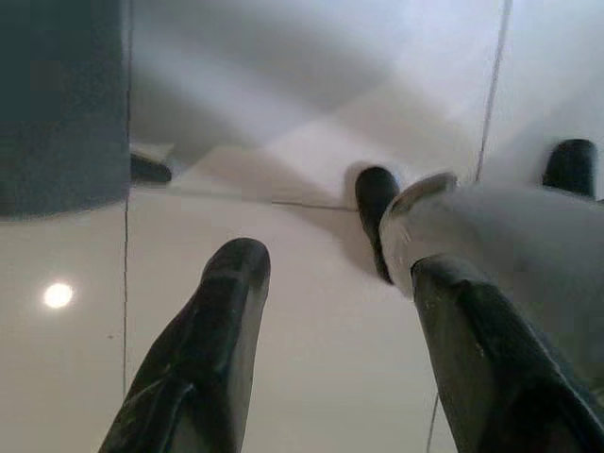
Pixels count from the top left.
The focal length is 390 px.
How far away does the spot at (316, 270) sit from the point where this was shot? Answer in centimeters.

It's about 61.9 centimeters away.

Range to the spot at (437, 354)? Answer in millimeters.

Approximately 88 millimeters.

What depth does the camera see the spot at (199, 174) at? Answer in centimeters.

I'd estimate 59.6 centimeters.

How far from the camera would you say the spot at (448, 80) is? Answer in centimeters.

I'd estimate 55.3 centimeters.

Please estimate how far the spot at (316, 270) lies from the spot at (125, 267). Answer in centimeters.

31.4 centimeters

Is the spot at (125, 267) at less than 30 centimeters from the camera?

no

